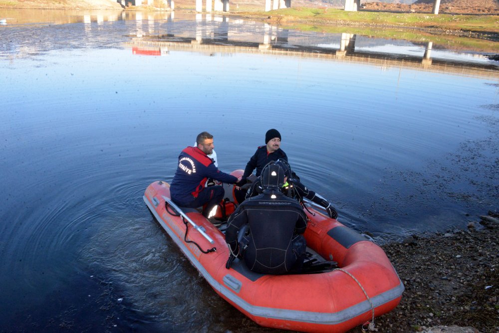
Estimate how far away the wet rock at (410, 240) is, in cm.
619.9
